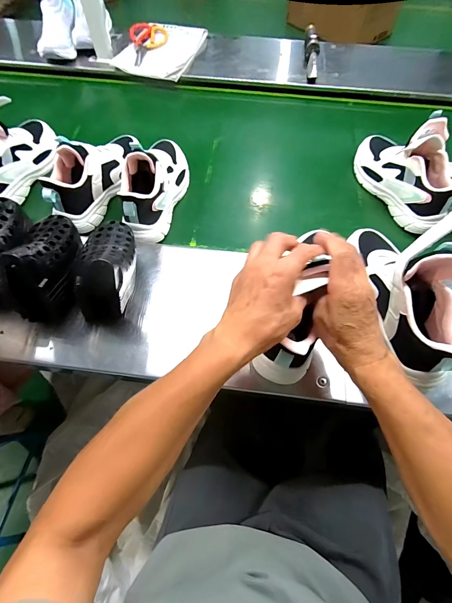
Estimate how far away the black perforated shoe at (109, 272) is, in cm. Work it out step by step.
Edge pixels: (112, 221), (99, 324)
True size across the line of sight ≈ 15.2 cm
Size in pixels = √((112 - 99)² + (324 - 221)²) = 104 px
Focal length ≈ 290 px
Distance = focal length × true size / size in pixels = 290 × 15.2 / 104 = 42.4 cm
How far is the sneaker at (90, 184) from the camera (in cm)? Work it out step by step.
Edge pixels: (133, 136), (80, 234)
True size across the line of sight ≈ 21.3 cm
Size in pixels = √((133 - 80)² + (234 - 136)²) = 111 px
Distance = focal length × true size / size in pixels = 290 × 21.3 / 111 = 55.6 cm
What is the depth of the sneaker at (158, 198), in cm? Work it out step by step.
Edge pixels: (161, 139), (146, 243)
True size across the line of sight ≈ 19.8 cm
Size in pixels = √((161 - 146)² + (243 - 139)²) = 105 px
Distance = focal length × true size / size in pixels = 290 × 19.8 / 105 = 54.7 cm
